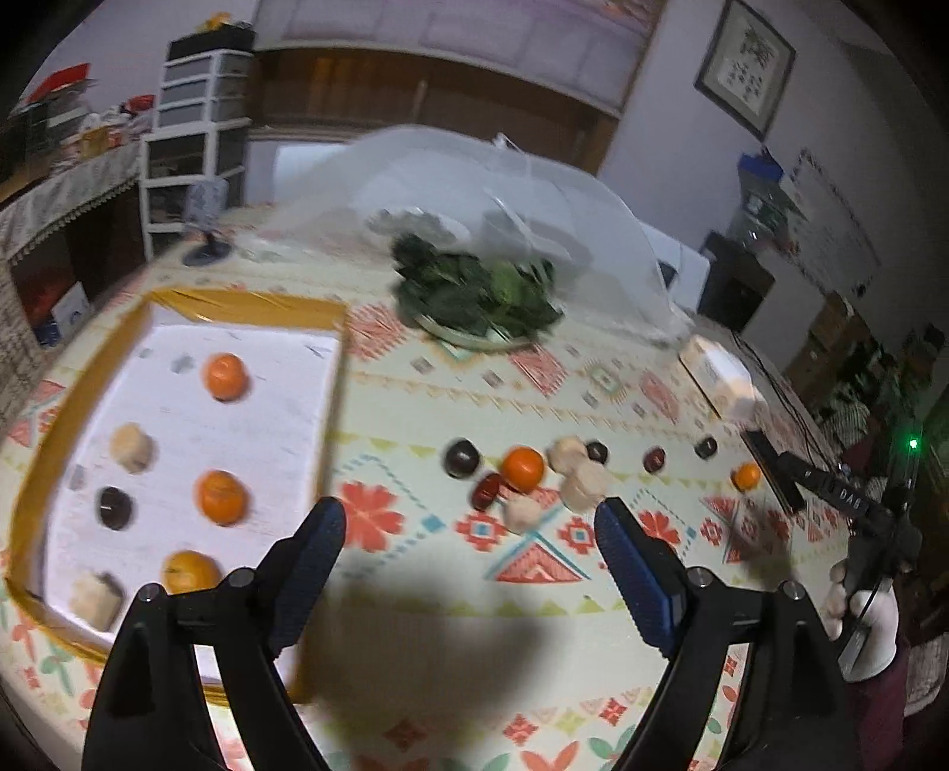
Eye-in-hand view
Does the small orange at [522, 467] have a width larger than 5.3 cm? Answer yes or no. no
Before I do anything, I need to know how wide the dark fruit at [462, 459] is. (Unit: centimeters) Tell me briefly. For the dark fruit at [462, 459], the width is 3 cm.
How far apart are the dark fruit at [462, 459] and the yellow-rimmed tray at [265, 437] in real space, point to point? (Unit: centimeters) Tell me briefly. distance from the dark fruit at [462, 459] to the yellow-rimmed tray at [265, 437] is roughly 15 cm
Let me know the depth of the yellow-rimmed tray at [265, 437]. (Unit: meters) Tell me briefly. In camera coordinates, the yellow-rimmed tray at [265, 437] has a depth of 0.24 m.
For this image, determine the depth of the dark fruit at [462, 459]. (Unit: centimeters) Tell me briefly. From the viewpoint of this photo, the dark fruit at [462, 459] is 26 cm away.
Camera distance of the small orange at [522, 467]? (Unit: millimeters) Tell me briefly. The range from the camera to the small orange at [522, 467] is 262 mm.
